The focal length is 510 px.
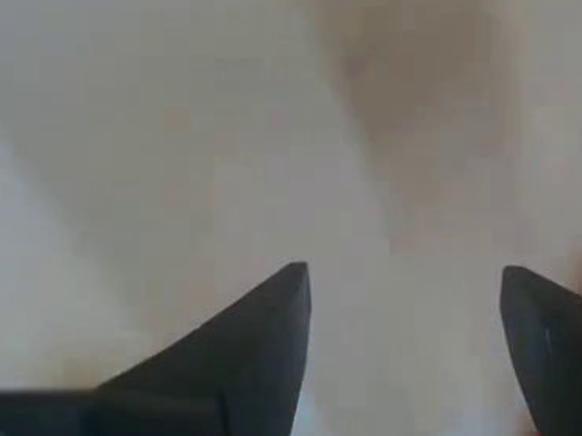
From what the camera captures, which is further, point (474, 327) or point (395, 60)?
point (474, 327)

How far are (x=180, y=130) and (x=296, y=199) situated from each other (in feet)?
0.121

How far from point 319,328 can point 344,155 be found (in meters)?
0.062

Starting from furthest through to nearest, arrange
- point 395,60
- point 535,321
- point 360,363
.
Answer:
point 360,363, point 395,60, point 535,321

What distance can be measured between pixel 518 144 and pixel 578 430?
90 millimetres

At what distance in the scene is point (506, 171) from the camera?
144mm

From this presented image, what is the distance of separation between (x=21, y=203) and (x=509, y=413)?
183 mm

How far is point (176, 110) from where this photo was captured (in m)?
0.139

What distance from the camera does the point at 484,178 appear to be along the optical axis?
14.5 centimetres

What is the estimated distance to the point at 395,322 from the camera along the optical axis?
17.0 cm

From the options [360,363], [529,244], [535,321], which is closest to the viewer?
[535,321]

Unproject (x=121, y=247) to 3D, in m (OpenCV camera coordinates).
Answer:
(-0.050, 0.009, 0.159)

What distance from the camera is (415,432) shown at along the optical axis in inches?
7.65

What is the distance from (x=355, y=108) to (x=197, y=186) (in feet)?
0.164

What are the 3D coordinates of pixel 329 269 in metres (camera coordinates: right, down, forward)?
(0.013, 0.016, 0.161)

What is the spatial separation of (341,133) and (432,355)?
0.089 meters

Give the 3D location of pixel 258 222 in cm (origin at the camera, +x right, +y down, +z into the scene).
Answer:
(-0.9, 0.1, 15.4)

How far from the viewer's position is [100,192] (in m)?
0.151

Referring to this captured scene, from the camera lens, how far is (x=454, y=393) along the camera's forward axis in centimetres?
18.5

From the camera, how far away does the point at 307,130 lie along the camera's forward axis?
0.141 metres

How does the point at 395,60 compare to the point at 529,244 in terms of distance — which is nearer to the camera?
the point at 395,60

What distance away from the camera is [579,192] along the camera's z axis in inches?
5.75

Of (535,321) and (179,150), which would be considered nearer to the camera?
(535,321)
